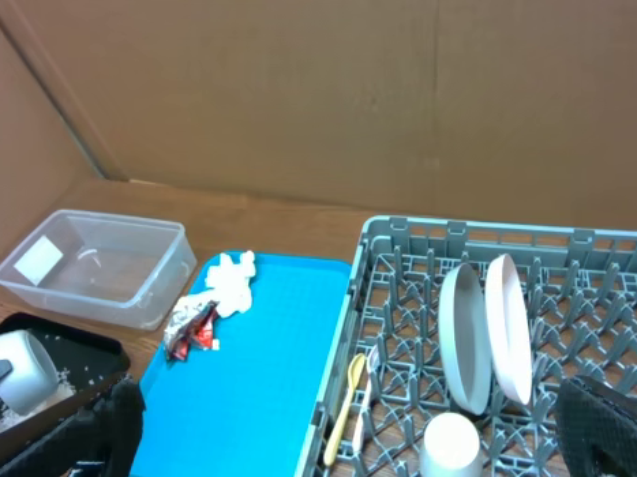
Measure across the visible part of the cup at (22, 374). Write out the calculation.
Real span ≈ 10.4 cm
Edge pixels: (3, 334), (37, 404)
Apparent span = √((37 - 3)² + (404 - 334)²) = 78 px
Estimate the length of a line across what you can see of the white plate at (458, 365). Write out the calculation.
Real span ≈ 16.9 cm
Edge pixels: (455, 268), (472, 413)
Apparent span = √((472 - 455)² + (413 - 268)²) = 146 px
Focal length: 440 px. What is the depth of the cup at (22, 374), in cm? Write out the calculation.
Distance = focal length × real span / apparent span = 440 × 10.4 / 78 = 58.7 cm
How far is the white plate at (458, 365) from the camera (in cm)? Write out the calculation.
Distance = focal length × real span / apparent span = 440 × 16.9 / 146 = 50.9 cm
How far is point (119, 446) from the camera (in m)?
0.09
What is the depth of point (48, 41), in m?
0.88
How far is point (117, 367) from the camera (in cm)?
72.5
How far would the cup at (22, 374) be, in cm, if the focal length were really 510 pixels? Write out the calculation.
Distance = focal length × real span / apparent span = 510 × 10.4 / 78 = 68.0 cm
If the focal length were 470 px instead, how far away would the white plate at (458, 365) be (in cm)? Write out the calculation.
Distance = focal length × real span / apparent span = 470 × 16.9 / 146 = 54.4 cm
